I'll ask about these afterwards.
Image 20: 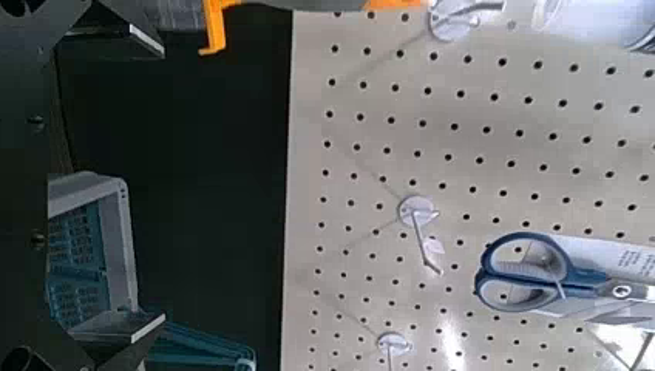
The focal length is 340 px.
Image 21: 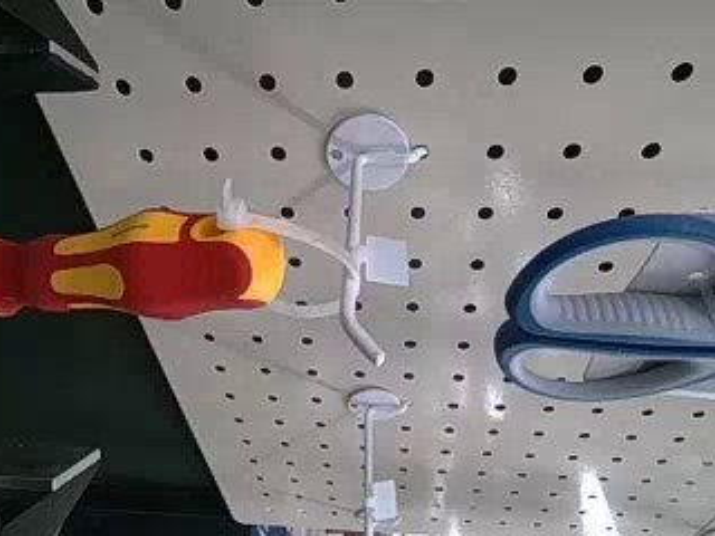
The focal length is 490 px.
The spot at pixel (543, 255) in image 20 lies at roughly 25.0 centimetres from the camera.
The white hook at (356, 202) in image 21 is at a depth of 16.7 centimetres.
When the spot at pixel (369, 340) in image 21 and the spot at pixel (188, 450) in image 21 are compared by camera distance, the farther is the spot at pixel (188, 450) in image 21.
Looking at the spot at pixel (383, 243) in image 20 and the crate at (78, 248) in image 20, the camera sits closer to the crate at (78, 248) in image 20.
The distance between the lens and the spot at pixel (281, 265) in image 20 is 40.1 centimetres.
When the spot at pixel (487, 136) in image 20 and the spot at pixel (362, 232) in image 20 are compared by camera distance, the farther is the spot at pixel (362, 232) in image 20.
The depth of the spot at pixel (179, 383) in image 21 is 31.0 centimetres.
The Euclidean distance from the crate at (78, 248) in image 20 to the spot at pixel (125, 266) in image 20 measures 4.4 centimetres.
